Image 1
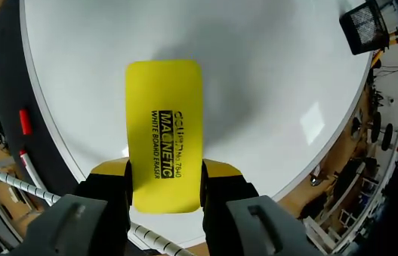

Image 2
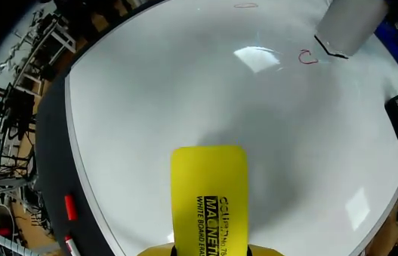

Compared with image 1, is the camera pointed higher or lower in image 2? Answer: higher
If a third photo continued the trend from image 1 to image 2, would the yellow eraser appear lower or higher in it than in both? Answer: lower
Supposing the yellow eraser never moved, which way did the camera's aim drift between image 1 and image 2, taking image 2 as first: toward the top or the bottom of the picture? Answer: the bottom
